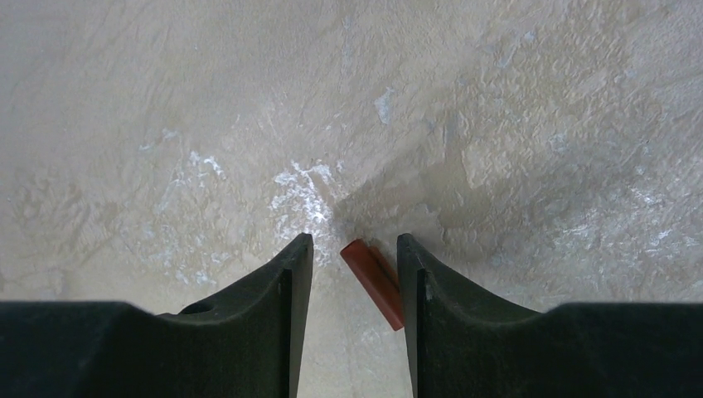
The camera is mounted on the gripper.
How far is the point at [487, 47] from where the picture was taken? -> 4.8 inches
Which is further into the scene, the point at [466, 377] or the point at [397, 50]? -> The point at [397, 50]
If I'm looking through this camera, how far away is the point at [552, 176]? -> 5.0 inches
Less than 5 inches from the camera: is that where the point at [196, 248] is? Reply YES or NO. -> NO
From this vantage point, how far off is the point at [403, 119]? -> 5.5 inches
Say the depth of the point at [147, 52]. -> 6.5 inches
